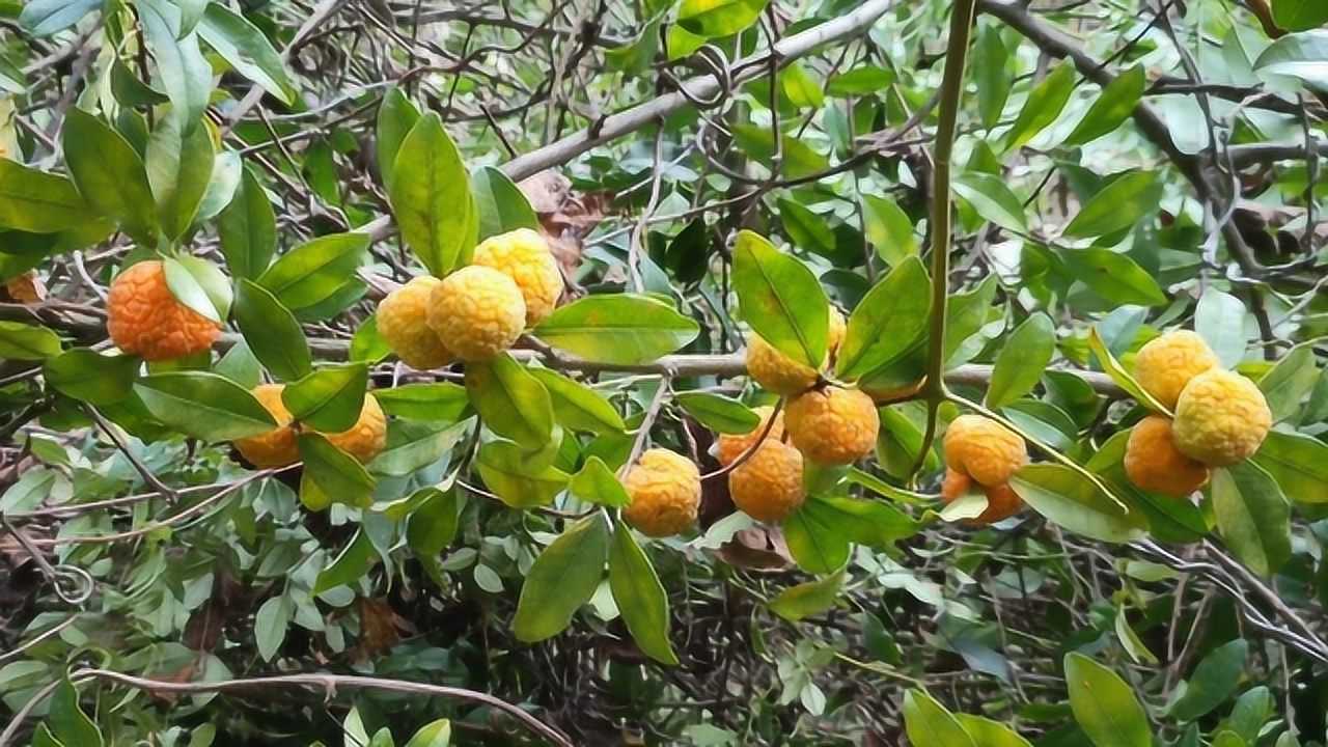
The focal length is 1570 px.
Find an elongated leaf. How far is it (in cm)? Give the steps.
Pixel: (562, 580)
Opposite edges: (522, 639), (603, 519)
Size in the image = √((603 − 522)² + (639 − 519)²) = 145 px
Real size ≈ 5.4 cm
Depth = focal length × real size / size in the image = 1570 × 5.4 / 145 = 58.5 cm
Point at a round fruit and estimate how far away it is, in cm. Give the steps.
Pixel: (155, 316)
Opposite edges: (110, 283), (200, 351)
Size in the image = √((200 − 110)² + (351 − 283)²) = 113 px
Real size ≈ 3.7 cm
Depth = focal length × real size / size in the image = 1570 × 3.7 / 113 = 51.4 cm
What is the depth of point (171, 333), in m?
0.52
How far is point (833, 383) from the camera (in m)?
0.53
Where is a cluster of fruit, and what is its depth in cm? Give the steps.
Pixel: (1198, 416)
Opposite edges: (1179, 496), (1202, 338)
Size in the image = √((1202 − 1179)² + (496 − 338)²) = 160 px
Real size ≈ 5.4 cm
Depth = focal length × real size / size in the image = 1570 × 5.4 / 160 = 53.0 cm
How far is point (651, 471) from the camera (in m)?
0.57
